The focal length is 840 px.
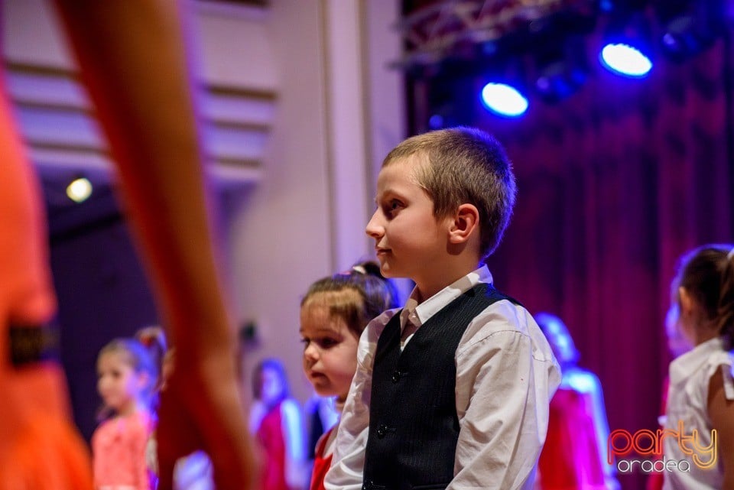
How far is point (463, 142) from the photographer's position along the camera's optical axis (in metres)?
1.83

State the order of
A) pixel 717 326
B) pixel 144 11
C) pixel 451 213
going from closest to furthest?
pixel 144 11 < pixel 451 213 < pixel 717 326

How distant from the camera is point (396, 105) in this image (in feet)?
24.9

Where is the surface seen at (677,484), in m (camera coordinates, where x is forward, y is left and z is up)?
(2.76, -1.02, -0.78)

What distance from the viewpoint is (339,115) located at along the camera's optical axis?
770 cm

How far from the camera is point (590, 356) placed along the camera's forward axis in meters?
6.66

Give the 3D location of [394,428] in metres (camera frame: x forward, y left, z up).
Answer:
(1.67, -0.05, -0.36)

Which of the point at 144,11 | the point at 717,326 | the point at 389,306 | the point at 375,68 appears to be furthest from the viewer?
the point at 375,68

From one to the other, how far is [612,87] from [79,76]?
656cm

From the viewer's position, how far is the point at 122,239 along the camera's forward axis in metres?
10.5

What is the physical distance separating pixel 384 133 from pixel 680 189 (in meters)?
2.60

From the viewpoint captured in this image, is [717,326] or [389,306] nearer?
[389,306]

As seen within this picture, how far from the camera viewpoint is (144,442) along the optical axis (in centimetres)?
461

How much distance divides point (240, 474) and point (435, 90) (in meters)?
6.71

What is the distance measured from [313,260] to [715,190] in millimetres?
3598

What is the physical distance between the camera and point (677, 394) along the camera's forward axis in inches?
115

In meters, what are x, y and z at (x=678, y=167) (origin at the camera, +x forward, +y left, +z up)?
(6.16, -2.28, 0.56)

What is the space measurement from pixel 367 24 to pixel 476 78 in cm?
137

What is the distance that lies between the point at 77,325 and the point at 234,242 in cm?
334

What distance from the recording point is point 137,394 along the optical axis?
4977 millimetres

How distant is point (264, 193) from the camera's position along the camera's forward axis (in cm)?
868

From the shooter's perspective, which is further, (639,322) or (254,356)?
(254,356)

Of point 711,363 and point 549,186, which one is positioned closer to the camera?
point 711,363
